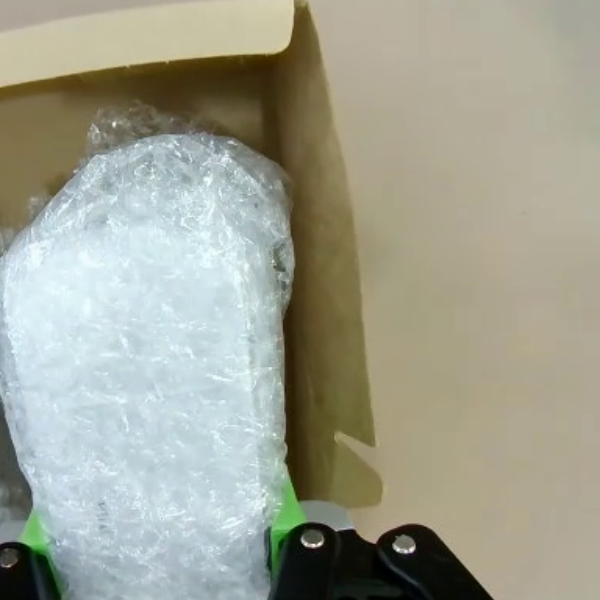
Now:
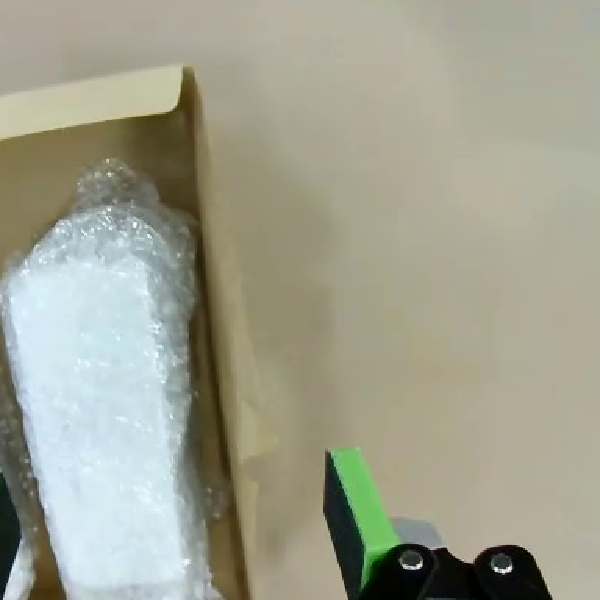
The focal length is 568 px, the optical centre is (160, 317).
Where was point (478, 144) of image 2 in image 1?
[580, 137]
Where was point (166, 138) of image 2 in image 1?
[234, 105]
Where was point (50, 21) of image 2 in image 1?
out of view
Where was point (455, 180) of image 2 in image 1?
[556, 176]
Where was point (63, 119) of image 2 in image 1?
[131, 54]
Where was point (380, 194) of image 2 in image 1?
[478, 187]
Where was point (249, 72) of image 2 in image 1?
[334, 33]
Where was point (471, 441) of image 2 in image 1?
[549, 470]
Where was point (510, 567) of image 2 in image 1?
on the gripper
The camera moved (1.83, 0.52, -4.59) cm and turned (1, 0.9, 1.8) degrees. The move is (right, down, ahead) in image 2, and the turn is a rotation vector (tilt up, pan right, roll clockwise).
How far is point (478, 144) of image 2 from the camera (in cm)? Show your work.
In image 1: (580, 137)
Lens distortion: too large to triangulate
Depth ≈ 23.2 cm
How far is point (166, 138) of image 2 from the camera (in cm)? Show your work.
In image 1: (234, 105)
Lens distortion: too large to triangulate
Depth ≈ 23.8 cm
